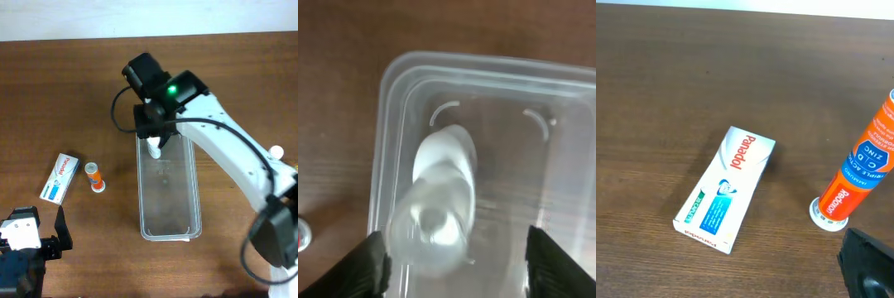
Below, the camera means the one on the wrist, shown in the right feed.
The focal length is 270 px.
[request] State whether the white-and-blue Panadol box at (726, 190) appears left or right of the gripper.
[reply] right
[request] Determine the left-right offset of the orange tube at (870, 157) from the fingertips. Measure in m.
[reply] 0.102 m to the right
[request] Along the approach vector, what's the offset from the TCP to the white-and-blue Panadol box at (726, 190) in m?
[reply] 0.122 m
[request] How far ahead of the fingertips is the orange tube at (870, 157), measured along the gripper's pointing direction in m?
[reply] 0.083 m
